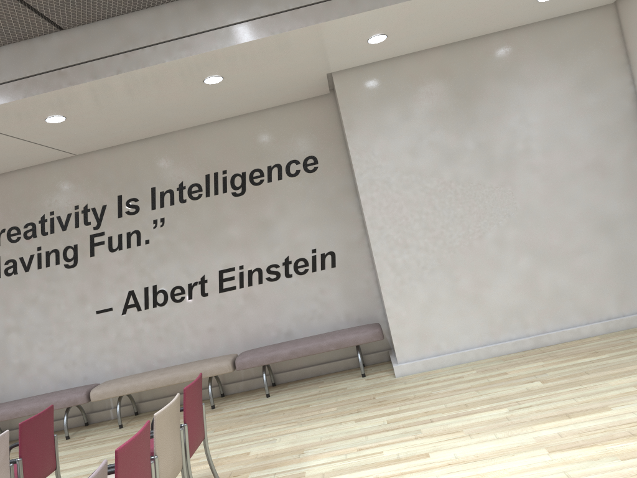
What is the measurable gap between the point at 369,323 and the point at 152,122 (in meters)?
3.60

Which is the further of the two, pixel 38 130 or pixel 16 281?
pixel 16 281

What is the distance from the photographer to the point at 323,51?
5.44 metres

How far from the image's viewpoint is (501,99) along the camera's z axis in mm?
6143

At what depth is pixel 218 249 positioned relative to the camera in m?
7.22

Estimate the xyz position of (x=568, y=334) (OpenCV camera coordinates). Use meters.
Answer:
(2.75, 1.04, 6.06)

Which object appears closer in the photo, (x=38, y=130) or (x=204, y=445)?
(x=204, y=445)

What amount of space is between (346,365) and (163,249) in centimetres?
283

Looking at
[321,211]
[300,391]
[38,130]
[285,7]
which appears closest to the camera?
[285,7]

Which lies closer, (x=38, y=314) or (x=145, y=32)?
(x=145, y=32)

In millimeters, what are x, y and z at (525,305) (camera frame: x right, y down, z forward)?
(2305, 732, 6146)

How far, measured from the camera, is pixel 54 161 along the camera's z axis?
289 inches

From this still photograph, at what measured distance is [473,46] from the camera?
615 centimetres

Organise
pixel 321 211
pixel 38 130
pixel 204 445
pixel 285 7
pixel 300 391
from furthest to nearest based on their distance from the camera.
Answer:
pixel 321 211, pixel 300 391, pixel 38 130, pixel 285 7, pixel 204 445

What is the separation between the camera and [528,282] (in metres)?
6.14

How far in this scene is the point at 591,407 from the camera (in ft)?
13.7

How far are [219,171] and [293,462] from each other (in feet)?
13.2

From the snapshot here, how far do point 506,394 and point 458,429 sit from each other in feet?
2.56

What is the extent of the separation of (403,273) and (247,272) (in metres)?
2.12

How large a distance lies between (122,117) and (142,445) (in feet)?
13.5

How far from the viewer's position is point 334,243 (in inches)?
281

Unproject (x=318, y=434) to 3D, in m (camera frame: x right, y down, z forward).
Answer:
(0.00, 1.74, 4.94)

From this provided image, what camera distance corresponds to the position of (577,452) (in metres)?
3.52
